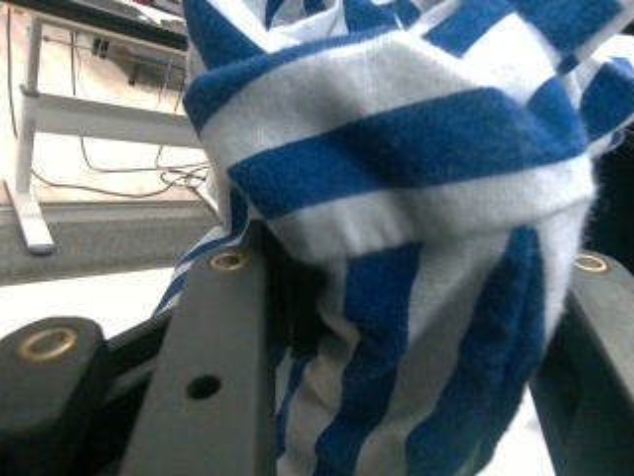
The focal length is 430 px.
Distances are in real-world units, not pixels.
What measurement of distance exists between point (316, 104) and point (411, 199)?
21 millimetres

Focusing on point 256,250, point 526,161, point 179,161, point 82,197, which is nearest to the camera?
point 526,161

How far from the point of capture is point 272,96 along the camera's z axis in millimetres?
67

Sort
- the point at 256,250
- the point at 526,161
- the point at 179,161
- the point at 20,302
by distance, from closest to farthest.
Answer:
the point at 526,161 < the point at 256,250 < the point at 20,302 < the point at 179,161

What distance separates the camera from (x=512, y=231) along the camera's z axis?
60mm

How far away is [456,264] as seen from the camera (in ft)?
0.214

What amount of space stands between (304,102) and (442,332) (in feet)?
0.143

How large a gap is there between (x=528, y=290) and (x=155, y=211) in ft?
6.675

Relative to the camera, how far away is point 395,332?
72 mm

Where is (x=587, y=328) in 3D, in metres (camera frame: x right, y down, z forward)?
(0.040, 0.013, 0.060)

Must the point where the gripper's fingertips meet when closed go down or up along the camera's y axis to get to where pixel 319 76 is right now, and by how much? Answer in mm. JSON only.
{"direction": "up", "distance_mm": 19}

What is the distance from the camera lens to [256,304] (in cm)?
6.9

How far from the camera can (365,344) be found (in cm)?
7.6

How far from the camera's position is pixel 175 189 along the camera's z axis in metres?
2.184

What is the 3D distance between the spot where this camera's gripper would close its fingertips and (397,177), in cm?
4.2

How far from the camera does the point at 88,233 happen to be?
163.4 centimetres

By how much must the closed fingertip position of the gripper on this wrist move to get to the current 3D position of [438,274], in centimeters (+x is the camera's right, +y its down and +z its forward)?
(0.5, 1.0, -4.0)

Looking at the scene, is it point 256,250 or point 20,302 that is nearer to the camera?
point 256,250

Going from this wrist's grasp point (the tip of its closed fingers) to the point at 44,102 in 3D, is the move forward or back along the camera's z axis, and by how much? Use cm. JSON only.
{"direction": "forward", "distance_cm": 149.9}

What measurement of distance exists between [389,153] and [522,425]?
0.549 m

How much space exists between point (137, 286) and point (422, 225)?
495 millimetres

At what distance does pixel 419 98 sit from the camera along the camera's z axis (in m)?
0.061

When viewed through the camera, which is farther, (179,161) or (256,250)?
(179,161)

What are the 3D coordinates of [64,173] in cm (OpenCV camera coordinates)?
(-107.2, -27.5, 192.6)

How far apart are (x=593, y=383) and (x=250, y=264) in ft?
0.187

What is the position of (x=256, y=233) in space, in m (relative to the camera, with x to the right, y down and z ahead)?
(-0.012, -0.001, 0.090)
